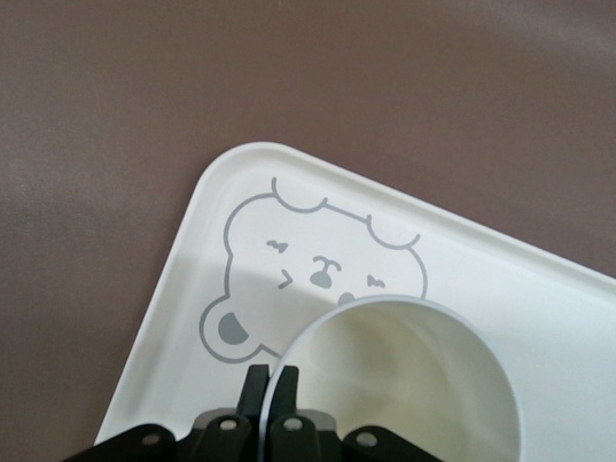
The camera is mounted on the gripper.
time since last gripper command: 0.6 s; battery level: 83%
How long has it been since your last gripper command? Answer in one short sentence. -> It has been 0.6 s since my last gripper command.
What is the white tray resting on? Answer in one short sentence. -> The white tray is resting on a brown surface.
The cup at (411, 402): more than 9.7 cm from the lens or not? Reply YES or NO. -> YES.
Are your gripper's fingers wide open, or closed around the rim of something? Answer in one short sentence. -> They are closed around the rim of a white cup.
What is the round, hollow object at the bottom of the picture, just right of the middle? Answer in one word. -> Cup
